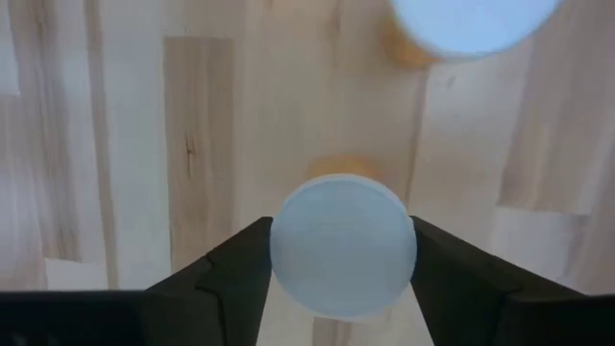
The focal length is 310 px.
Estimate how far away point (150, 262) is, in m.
0.193
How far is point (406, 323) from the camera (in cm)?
18.0
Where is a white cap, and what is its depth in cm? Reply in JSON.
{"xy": [342, 227], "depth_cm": 9.4}
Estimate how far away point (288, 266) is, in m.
0.097
